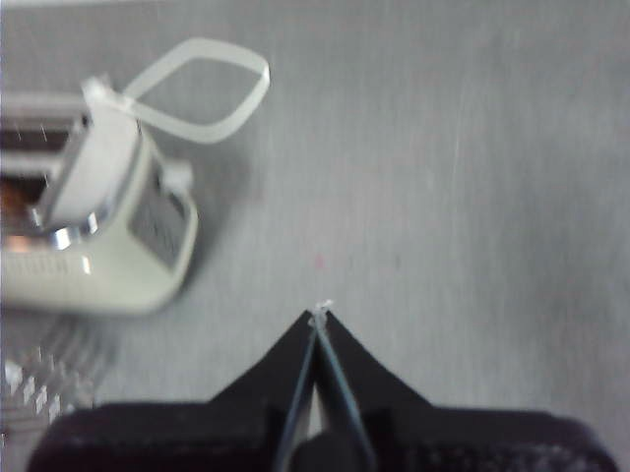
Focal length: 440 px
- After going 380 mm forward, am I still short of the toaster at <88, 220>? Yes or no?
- no
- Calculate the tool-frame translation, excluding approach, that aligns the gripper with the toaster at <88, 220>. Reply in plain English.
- The gripper should go 178 mm left and 41 mm down.
